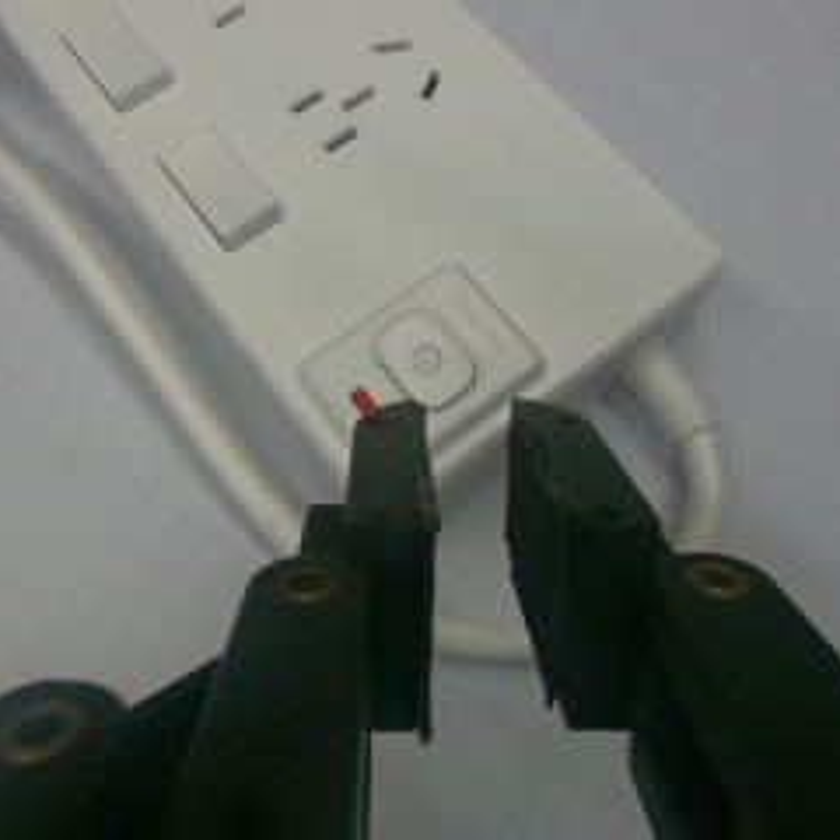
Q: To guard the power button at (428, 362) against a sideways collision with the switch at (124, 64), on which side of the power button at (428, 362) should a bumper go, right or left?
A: Left.
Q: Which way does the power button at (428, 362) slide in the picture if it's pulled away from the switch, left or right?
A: Right.
